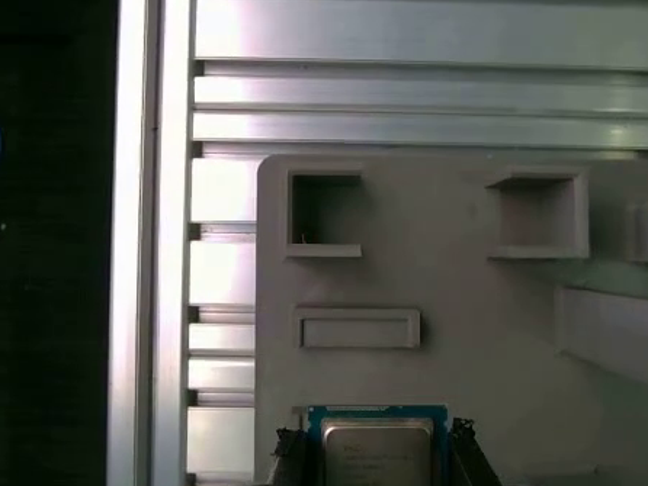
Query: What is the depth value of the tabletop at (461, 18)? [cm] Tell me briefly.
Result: The depth of the tabletop at (461, 18) is 27.8 cm.
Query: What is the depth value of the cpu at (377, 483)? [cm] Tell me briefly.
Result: The depth of the cpu at (377, 483) is 15.0 cm.
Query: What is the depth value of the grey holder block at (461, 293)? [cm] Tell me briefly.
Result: The depth of the grey holder block at (461, 293) is 27.0 cm.
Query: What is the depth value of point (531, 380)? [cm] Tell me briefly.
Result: The depth of point (531, 380) is 27.0 cm.
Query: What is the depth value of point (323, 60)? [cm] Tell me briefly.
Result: The depth of point (323, 60) is 27.8 cm.
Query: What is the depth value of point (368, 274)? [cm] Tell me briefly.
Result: The depth of point (368, 274) is 27.1 cm.
